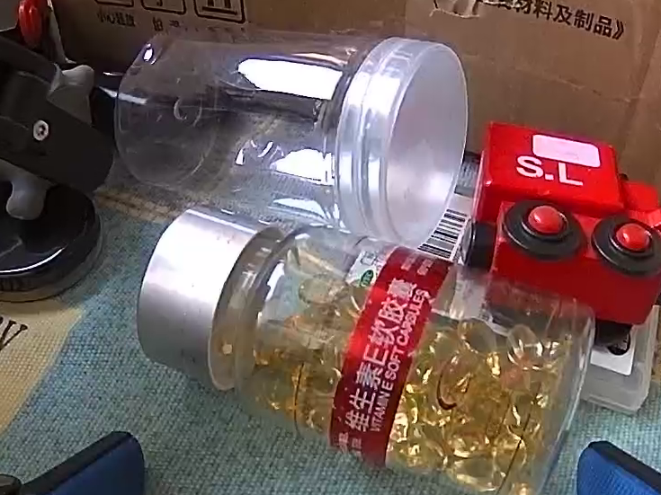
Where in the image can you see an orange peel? Can't see any orange peel.
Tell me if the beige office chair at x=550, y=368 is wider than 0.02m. No beige office chair visible.
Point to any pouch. Not in the image.
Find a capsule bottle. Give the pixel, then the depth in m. x=386, y=357, 0.127m
